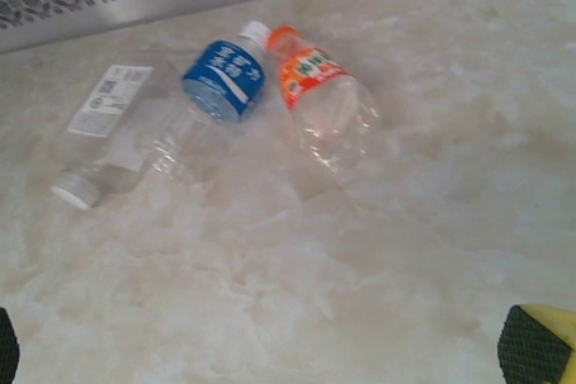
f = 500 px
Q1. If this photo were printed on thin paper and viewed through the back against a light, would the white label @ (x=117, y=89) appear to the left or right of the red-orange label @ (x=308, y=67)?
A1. Right.

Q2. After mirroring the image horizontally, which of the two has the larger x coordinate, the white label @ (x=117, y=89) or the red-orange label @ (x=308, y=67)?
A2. The white label.

